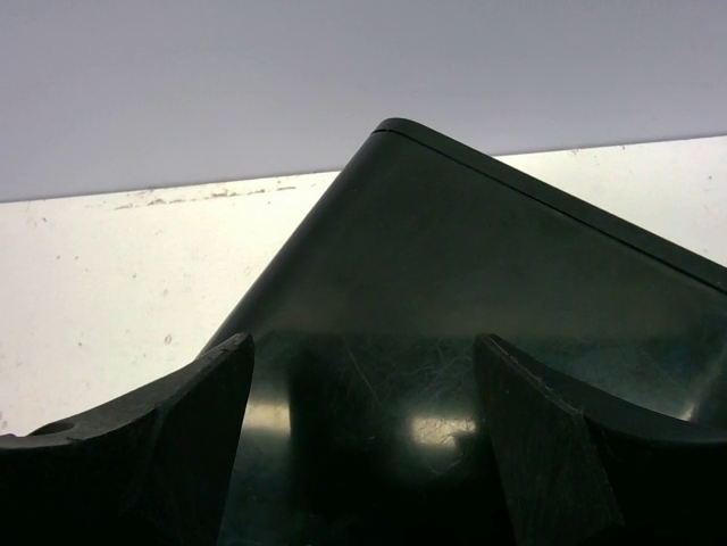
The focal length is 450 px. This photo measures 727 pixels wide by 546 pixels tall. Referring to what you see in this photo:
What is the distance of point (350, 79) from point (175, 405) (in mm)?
280

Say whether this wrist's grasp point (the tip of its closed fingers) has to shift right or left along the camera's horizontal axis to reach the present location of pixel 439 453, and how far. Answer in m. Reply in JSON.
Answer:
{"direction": "right", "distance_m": 0.025}

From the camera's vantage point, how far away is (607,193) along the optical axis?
0.35 metres

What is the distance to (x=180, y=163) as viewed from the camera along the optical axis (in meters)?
0.42

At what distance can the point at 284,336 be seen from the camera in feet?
0.57

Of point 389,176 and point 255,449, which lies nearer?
point 255,449

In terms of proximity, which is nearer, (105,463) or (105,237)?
(105,463)

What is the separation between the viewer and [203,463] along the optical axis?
10.4 centimetres

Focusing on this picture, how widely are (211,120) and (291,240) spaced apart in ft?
0.73

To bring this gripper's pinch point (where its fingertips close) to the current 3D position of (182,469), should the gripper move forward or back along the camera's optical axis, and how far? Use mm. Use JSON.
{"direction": "back", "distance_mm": 57}

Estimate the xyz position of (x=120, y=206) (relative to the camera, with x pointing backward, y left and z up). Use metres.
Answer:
(-0.467, 0.261, 0.073)

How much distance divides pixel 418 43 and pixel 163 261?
30.5 cm

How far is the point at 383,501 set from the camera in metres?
0.14

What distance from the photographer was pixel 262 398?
0.544 ft

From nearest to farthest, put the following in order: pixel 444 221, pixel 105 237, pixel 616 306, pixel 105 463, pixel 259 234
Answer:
1. pixel 105 463
2. pixel 616 306
3. pixel 444 221
4. pixel 259 234
5. pixel 105 237

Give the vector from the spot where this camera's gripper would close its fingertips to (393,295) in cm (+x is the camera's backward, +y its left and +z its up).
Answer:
(-1.9, -1.1, 1.6)

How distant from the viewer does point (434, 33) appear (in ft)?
0.90

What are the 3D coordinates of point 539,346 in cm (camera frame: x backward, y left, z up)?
(-14.9, -5.7, -2.3)

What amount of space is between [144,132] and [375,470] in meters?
0.36

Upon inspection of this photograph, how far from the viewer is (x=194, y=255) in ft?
1.39

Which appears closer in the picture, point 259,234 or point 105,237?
point 259,234

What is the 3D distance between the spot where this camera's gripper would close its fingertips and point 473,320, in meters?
0.04

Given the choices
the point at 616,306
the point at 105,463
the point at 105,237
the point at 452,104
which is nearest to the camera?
the point at 105,463

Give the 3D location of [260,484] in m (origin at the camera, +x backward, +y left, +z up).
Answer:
(-0.155, 0.038, -0.072)

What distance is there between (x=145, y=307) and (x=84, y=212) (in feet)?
0.50

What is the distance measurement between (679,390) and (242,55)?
30.5 cm

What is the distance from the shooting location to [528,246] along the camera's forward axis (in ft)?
0.53
